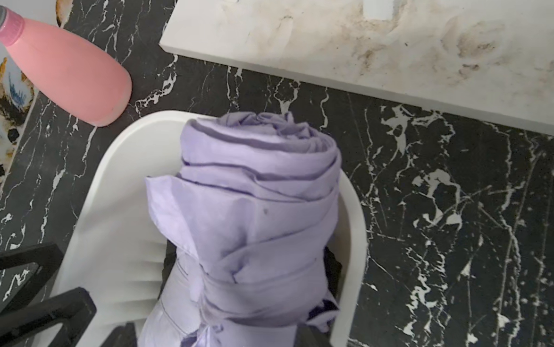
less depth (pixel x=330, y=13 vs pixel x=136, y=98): pixel x=330, y=13
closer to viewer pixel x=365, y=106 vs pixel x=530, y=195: pixel x=530, y=195
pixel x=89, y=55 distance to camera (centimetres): 30.3
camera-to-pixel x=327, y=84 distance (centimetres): 30.7
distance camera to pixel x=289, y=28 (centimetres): 32.0
